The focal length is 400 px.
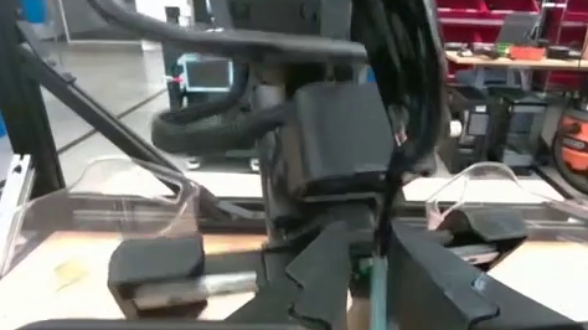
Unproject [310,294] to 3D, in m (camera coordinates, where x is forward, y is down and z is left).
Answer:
(0.065, 0.021, -0.003)

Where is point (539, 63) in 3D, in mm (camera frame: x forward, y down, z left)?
(2459, -658, -1592)

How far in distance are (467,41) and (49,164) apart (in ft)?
12.311

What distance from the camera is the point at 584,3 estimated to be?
12.137 feet

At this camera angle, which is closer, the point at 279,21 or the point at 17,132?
the point at 279,21

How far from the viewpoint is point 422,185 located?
66.6 cm

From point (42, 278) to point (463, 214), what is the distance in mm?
469

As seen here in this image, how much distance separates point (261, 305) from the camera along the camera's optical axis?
0.062 metres

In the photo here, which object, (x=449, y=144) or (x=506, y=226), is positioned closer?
(x=506, y=226)

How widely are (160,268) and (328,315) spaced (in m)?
0.107

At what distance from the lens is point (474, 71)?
2.978 meters

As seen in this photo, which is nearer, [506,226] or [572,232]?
[506,226]

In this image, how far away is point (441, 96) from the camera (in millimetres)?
105

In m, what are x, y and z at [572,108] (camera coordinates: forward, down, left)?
(2.624, -0.396, -1.949)

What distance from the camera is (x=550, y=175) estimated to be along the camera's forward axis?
256.7cm

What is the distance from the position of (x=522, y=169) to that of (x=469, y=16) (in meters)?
1.581

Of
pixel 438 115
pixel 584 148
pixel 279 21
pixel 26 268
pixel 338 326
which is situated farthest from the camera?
pixel 584 148

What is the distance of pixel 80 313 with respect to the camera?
0.409m

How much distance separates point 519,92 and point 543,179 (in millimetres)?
662

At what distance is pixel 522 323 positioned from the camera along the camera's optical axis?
5.3 cm

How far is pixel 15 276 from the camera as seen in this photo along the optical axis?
470 millimetres

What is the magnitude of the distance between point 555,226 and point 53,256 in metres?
0.640

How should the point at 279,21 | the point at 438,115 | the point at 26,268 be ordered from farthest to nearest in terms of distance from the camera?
the point at 26,268
the point at 279,21
the point at 438,115
